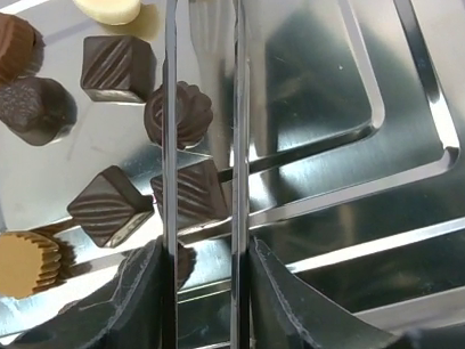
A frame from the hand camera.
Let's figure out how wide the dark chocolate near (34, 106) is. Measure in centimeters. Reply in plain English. I'd estimate 2.9 centimetres.
